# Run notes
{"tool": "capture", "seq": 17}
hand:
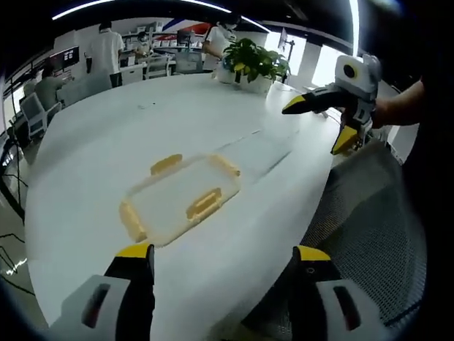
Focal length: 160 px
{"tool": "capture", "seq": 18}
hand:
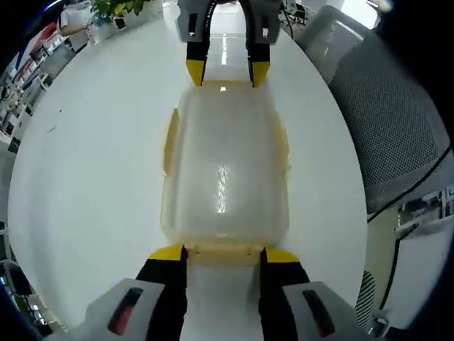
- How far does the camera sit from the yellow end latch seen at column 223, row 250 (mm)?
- 106 mm
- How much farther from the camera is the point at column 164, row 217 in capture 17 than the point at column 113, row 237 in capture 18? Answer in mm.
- 79 mm
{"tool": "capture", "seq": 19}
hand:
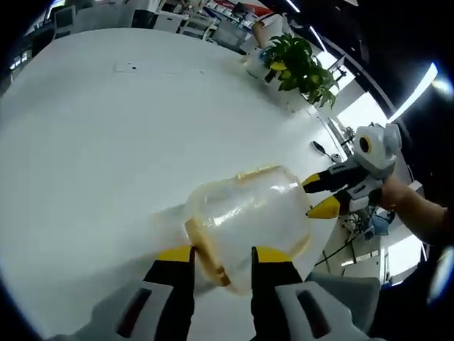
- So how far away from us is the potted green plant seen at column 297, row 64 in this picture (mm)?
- 442 mm
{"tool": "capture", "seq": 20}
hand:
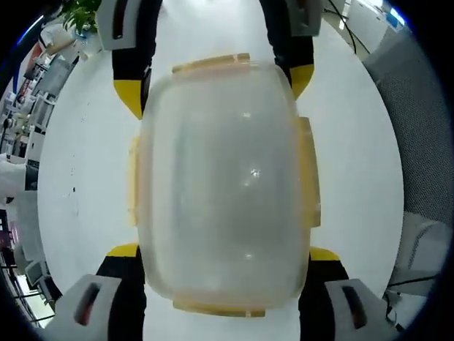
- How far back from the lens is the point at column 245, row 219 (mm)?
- 114 mm
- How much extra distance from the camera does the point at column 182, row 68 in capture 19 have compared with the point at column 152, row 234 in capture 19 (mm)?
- 223 mm
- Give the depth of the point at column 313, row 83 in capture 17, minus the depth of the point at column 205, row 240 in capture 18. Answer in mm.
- 3968 mm
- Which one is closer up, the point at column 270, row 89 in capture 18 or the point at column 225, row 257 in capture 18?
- the point at column 225, row 257 in capture 18
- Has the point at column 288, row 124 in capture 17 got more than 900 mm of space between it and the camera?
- no
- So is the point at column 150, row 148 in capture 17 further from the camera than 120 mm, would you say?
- yes
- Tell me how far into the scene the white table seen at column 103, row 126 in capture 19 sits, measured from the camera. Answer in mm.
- 177 mm
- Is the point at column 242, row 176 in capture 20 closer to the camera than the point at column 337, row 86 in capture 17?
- yes
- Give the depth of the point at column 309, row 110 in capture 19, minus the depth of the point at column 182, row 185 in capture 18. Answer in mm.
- 940 mm
